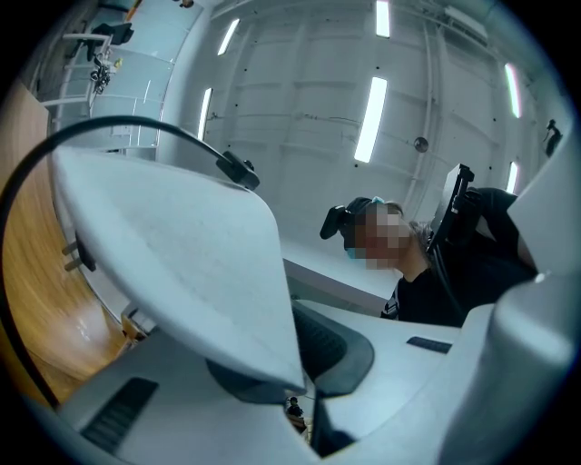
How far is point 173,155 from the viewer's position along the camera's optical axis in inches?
117.46

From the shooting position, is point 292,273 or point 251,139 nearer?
point 292,273

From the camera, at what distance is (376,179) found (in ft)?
6.51

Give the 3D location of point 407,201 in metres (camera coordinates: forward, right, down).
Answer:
(1.707, 1.812, -0.486)

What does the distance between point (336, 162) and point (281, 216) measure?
1.52m

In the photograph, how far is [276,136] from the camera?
243.2 cm

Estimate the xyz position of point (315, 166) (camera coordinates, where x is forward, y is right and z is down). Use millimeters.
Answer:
(2364, 476, -1221)

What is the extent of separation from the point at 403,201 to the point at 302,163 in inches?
75.00

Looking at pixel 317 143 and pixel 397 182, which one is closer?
pixel 397 182

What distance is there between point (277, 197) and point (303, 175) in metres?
0.71

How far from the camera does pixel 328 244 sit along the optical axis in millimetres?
2546

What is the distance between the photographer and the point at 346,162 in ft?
6.95

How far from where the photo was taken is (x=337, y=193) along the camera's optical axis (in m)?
2.37

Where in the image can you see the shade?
[181, 244]

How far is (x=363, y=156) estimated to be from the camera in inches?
52.28

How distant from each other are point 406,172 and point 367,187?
69.6 centimetres

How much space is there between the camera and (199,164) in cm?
302.9

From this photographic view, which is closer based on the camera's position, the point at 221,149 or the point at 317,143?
the point at 317,143
